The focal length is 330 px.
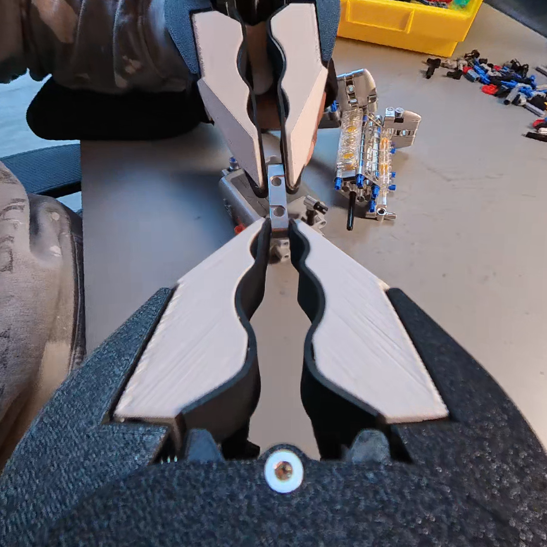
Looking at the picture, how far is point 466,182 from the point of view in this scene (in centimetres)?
28.2

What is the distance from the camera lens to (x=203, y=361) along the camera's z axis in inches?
2.99

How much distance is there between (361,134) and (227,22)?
0.132 m

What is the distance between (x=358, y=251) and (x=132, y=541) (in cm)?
22.7

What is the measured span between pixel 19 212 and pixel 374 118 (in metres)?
0.284

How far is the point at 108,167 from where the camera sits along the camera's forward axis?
313 millimetres

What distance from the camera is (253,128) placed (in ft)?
0.503

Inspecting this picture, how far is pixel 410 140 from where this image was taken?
28.9 centimetres

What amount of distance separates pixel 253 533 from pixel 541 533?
0.042 meters

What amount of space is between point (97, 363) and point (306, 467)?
0.051 meters

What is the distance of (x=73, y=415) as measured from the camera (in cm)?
6.6

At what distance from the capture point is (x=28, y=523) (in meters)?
0.053

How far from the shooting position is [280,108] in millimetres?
161

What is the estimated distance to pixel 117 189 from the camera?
29.8cm

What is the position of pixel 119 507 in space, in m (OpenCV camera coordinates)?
(-0.022, 0.033, 0.050)

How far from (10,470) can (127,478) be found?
0.076 feet

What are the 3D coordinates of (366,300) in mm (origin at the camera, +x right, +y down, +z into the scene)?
(26, 7, 92)

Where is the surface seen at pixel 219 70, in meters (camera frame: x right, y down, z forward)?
(-0.026, -0.101, 0.161)
